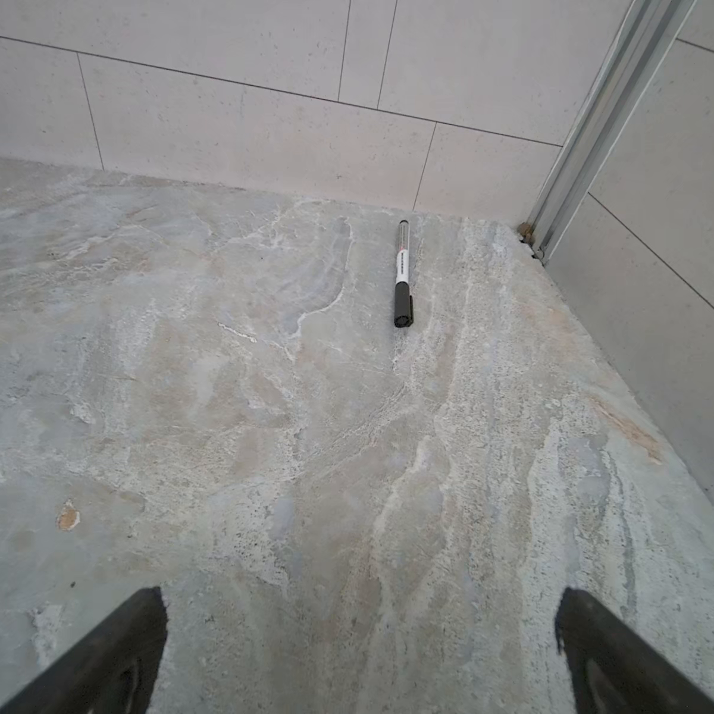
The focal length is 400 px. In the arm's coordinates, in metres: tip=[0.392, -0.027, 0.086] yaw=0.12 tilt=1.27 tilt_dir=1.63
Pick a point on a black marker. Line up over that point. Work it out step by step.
Black marker: at (404, 303)
Spot straight below the gripper: (323, 677)
Error right in the image ≈ 0.044 m
Error up in the image ≈ 0.208 m
Image right, in the arm's axes = (cos(yaw), sin(yaw)) = (cos(0.12), sin(0.12)) = (0.993, 0.120)
Image up, in the arm's axes = (-sin(yaw), cos(yaw)) = (-0.120, 0.993)
Move = error right · image right + error up · image up = 0.044 · (0.993, 0.120) + 0.208 · (-0.120, 0.993) = (0.019, 0.212) m
Goal = tip + move = (0.392, -0.027) + (0.019, 0.212) = (0.411, 0.185) m
Length of the move = √(0.019² + 0.212²) = 0.213 m
Lined up to begin with (within 0.02 m)? 0.213 ≥ 0.02, so no
